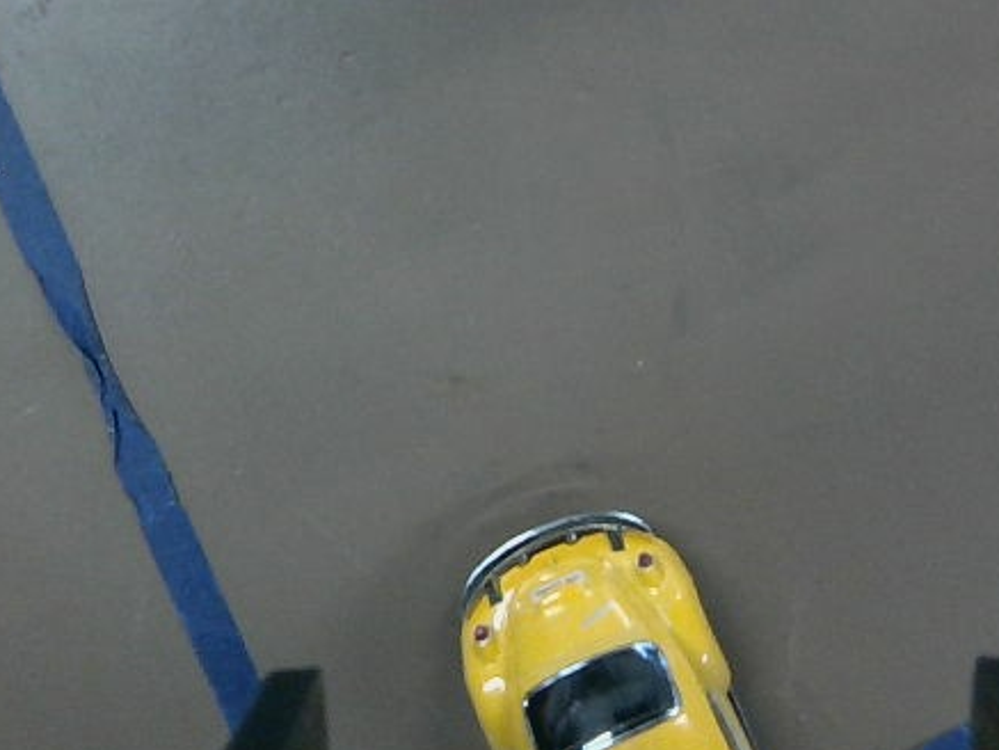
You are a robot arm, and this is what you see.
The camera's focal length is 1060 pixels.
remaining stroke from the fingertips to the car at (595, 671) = 30 mm
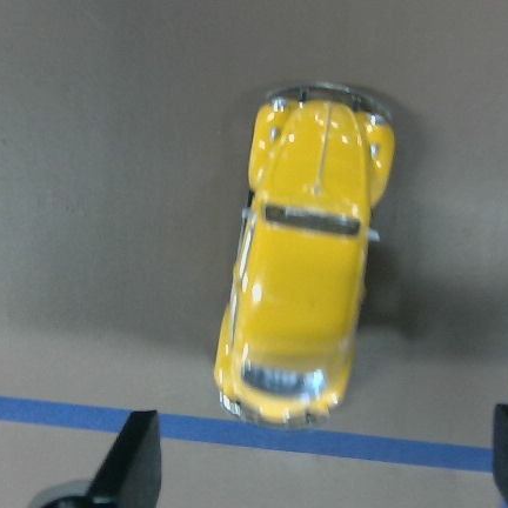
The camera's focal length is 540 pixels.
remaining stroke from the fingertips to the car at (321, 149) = 35 mm
